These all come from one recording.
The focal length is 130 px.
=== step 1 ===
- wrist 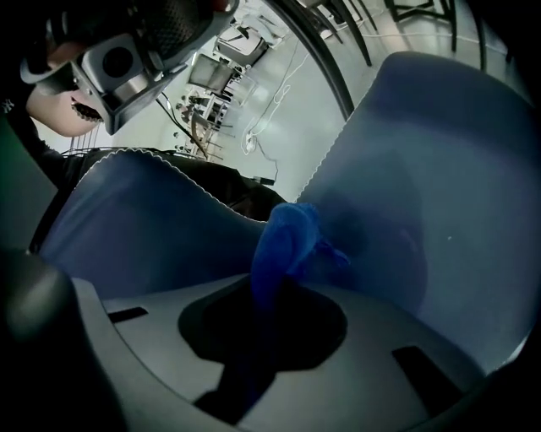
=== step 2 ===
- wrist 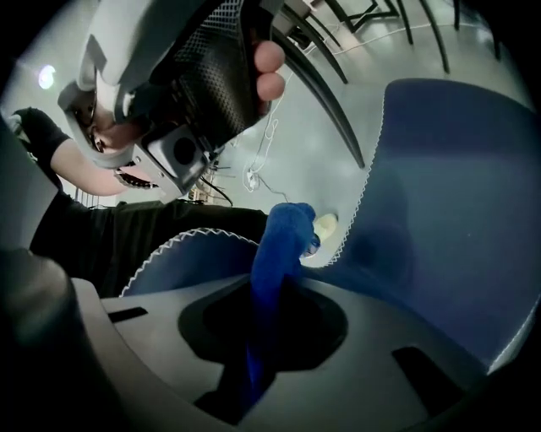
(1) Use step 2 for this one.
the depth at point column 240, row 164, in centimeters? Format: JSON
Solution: {"answer_cm": 168.9}
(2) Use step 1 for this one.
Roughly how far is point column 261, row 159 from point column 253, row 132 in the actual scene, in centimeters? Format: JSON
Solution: {"answer_cm": 44.8}
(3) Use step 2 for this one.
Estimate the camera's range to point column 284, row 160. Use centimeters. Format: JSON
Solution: {"answer_cm": 99.4}
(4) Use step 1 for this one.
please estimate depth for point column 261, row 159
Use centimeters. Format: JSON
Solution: {"answer_cm": 104.9}
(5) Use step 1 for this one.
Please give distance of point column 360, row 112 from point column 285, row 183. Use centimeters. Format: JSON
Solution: {"answer_cm": 69.6}
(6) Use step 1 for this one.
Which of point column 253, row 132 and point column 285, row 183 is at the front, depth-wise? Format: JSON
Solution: {"answer": "point column 285, row 183"}
